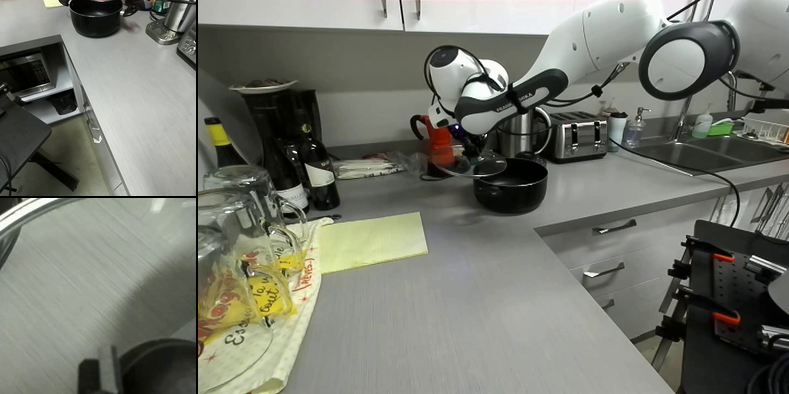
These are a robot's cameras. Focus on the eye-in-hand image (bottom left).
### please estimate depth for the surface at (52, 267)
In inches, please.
14.5

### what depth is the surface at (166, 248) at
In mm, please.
362

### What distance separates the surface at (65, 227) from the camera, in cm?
37.9

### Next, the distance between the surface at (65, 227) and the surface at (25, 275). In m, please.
0.054

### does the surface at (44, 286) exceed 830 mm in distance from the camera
no

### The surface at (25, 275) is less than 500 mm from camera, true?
yes

